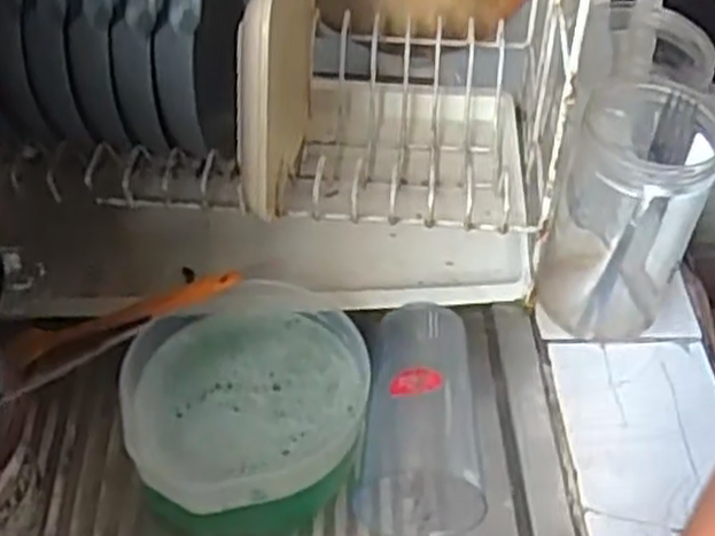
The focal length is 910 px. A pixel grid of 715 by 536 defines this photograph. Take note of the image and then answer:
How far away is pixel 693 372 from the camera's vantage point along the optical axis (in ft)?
2.07

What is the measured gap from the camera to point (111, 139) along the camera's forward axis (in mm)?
627

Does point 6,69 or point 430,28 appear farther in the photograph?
point 430,28

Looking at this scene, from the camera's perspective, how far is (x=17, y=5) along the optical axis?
20.66 inches

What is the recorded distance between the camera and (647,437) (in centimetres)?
59.1

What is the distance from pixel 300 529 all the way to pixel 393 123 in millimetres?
347

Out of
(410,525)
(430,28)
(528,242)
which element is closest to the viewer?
(410,525)

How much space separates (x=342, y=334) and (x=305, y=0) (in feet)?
0.95

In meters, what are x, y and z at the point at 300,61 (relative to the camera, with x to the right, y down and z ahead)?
(-0.045, -0.166, 0.735)

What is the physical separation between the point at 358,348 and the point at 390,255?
98 mm

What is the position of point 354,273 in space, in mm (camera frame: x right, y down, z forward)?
(-2, 4, 660)

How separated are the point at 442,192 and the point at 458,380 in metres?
0.17

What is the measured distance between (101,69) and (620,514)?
42.0 centimetres

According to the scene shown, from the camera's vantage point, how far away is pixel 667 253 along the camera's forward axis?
591 mm

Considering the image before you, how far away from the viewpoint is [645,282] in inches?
27.23

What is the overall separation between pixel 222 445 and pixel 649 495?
265mm

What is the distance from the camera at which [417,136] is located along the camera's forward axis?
73.9 centimetres

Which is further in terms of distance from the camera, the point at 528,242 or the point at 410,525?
the point at 528,242

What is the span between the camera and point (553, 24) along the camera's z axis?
59.5 cm

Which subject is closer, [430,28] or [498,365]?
[498,365]

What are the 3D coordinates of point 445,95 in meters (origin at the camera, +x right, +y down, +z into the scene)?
(0.076, -0.146, 0.769)

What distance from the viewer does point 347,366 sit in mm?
573

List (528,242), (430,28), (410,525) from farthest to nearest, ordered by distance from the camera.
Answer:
1. (430,28)
2. (528,242)
3. (410,525)
